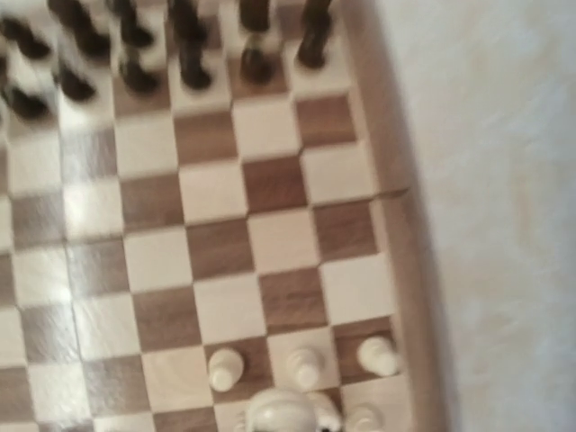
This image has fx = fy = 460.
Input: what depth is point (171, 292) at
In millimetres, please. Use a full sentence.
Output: Looking through the camera, point (171, 292) is about 214 millimetres away.
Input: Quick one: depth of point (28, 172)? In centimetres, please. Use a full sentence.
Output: The z-distance from the camera to point (28, 172) is 21.9 centimetres.
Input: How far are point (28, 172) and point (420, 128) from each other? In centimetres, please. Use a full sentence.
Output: The distance of point (28, 172) from point (420, 128) is about 21.6 centimetres.
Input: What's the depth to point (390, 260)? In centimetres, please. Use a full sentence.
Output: The estimated depth of point (390, 260) from the camera is 21.9 centimetres.
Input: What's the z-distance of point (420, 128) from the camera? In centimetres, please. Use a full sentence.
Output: Point (420, 128) sits 25.6 centimetres from the camera.
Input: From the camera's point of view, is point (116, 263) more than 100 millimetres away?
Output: yes
